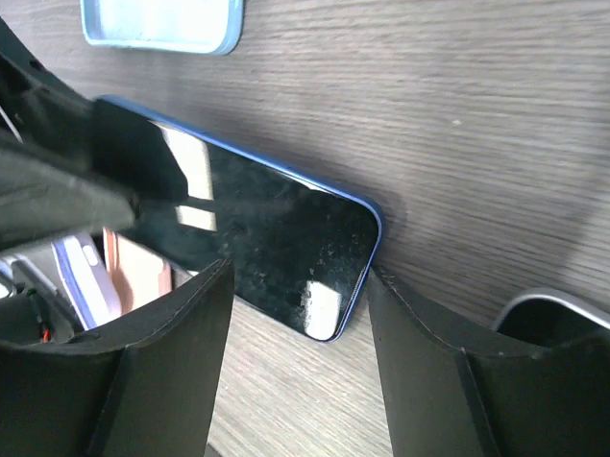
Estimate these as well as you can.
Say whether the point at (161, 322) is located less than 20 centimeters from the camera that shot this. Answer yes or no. yes
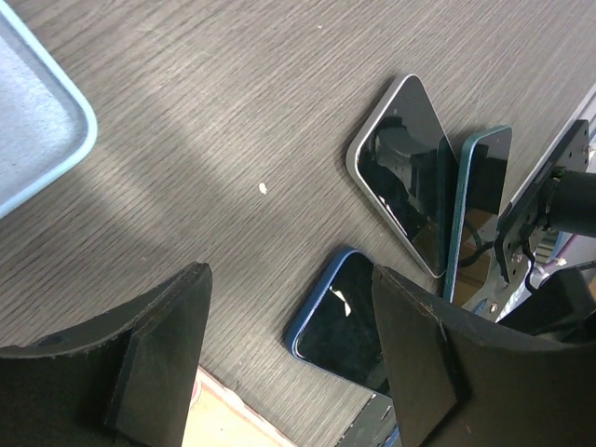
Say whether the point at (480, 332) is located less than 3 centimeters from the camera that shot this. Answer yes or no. no
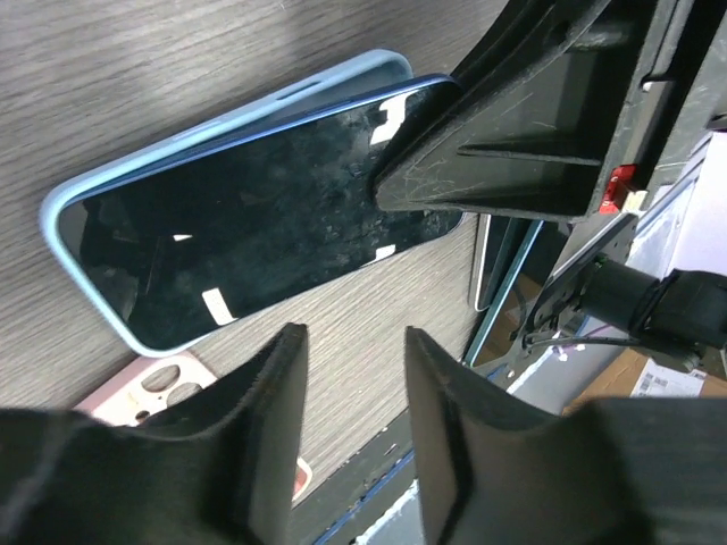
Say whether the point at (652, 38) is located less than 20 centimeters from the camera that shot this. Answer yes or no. yes
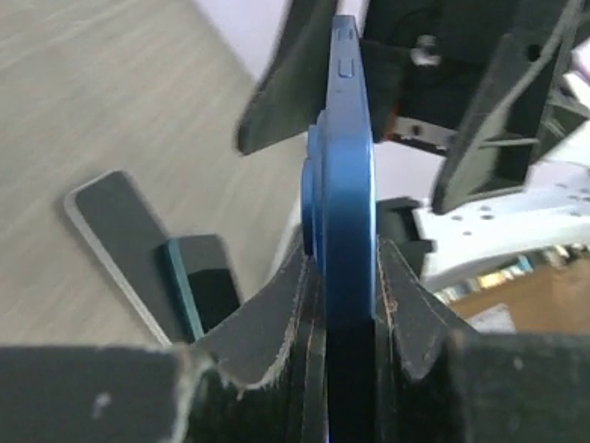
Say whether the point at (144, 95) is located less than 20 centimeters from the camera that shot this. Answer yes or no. no
